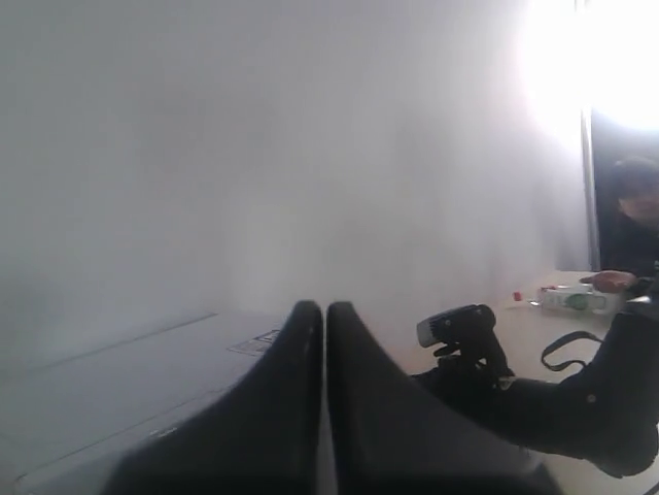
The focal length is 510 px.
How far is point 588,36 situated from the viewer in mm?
2417

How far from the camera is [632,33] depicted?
2.313 metres

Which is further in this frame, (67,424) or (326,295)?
(326,295)

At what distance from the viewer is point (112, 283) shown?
0.741 metres

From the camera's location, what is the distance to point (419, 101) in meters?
1.339

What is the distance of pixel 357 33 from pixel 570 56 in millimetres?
1536

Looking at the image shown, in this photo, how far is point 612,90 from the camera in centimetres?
243.8

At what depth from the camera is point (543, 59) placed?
6.580 ft

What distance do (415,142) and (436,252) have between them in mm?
306

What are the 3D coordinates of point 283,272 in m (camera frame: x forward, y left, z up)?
(0.981, 0.085, -0.093)

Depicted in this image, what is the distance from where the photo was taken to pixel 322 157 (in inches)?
41.80

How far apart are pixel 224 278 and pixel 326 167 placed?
0.337 m

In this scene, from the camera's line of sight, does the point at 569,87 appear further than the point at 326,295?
Yes

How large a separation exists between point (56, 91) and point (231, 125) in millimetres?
282

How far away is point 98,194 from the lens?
0.726 m

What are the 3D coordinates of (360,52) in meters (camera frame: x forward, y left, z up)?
(1.159, -0.076, 0.393)

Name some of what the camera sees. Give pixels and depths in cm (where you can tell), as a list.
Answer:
- person (632, 216)
- bottle (576, 300): 155.7 cm

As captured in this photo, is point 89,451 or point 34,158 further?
point 34,158
